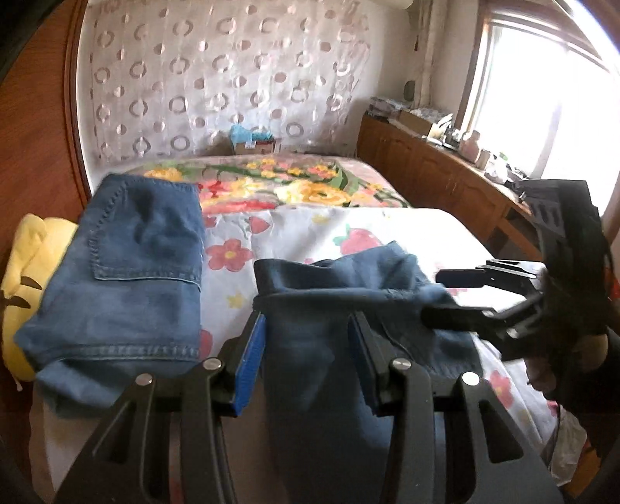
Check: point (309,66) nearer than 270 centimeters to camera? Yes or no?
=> Yes.
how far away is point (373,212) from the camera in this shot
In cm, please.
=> Somewhere near 41.3 centimeters.
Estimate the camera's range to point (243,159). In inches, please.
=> 46.1 inches.
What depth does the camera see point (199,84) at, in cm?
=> About 125.4 centimeters from the camera.
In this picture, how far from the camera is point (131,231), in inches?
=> 8.3 inches from the camera.
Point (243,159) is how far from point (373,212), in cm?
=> Roughly 99.2 centimeters.
